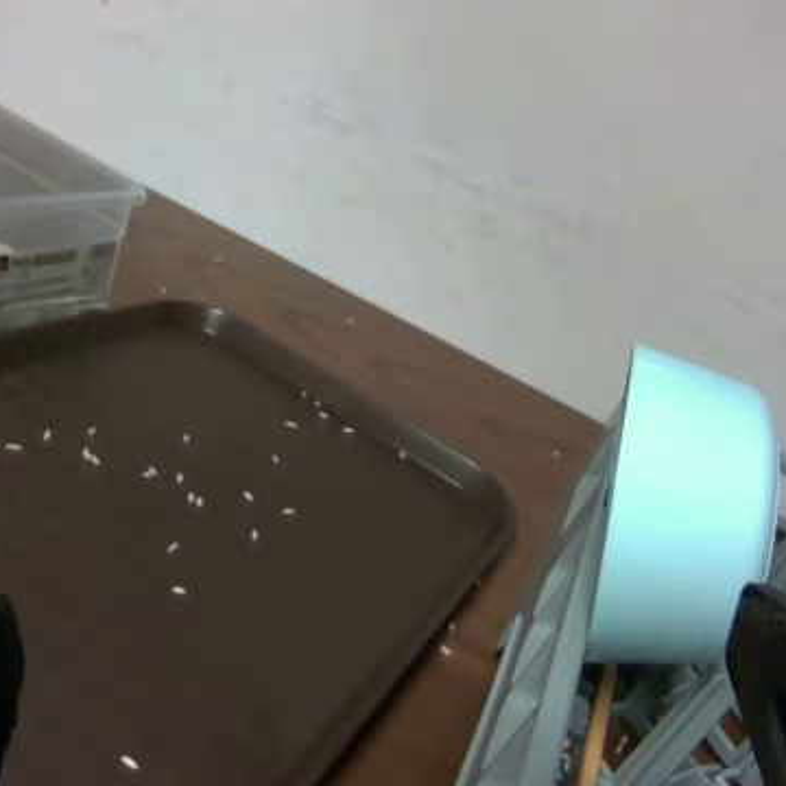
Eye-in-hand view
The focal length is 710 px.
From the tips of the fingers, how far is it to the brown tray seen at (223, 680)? 21.2 centimeters from the fingertips.
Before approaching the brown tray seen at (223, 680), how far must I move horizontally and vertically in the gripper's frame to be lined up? You'd move 5.9 centimeters to the left and 15.2 centimeters down.
